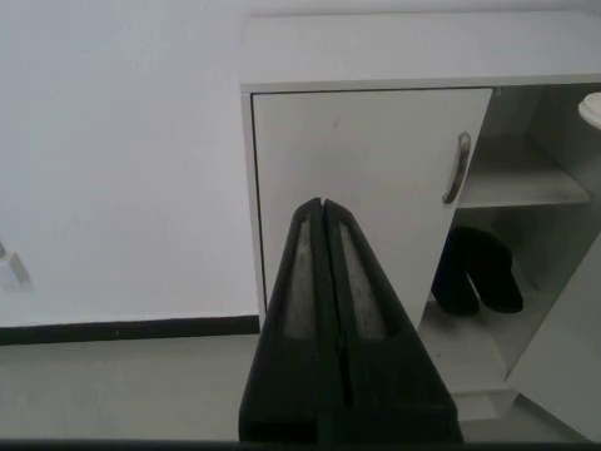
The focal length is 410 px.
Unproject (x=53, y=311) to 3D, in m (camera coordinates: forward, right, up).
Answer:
(0.890, -0.549, -0.190)

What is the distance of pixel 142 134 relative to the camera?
25.75 inches

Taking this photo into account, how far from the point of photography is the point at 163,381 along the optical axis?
2.925 feet

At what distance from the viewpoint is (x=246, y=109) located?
1.177ft

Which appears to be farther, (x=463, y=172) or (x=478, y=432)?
(x=478, y=432)

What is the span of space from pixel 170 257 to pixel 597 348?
2.420ft

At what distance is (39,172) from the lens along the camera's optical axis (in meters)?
0.679

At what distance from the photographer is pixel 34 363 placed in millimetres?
914

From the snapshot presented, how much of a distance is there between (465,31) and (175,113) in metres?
0.417

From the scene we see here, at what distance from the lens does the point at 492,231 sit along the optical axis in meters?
0.815

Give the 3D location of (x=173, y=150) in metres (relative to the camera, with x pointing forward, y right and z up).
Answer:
(0.674, -0.210, 0.123)

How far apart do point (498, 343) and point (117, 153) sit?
0.785m

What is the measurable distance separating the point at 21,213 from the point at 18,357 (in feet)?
1.349

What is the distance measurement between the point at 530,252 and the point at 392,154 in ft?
1.414

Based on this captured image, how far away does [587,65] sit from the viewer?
389mm

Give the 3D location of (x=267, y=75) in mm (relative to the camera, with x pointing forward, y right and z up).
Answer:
(362, -30, 131)

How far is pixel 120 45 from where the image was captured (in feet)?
1.876

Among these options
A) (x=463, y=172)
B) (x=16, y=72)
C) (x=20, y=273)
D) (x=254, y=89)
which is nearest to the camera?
(x=254, y=89)

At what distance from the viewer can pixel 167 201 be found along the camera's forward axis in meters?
0.736

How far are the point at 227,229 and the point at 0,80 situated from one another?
1.372ft

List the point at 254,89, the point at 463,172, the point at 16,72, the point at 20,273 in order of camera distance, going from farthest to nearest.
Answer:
the point at 20,273 > the point at 16,72 > the point at 463,172 > the point at 254,89

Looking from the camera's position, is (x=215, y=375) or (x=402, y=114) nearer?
(x=402, y=114)

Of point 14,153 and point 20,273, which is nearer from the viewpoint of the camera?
point 14,153
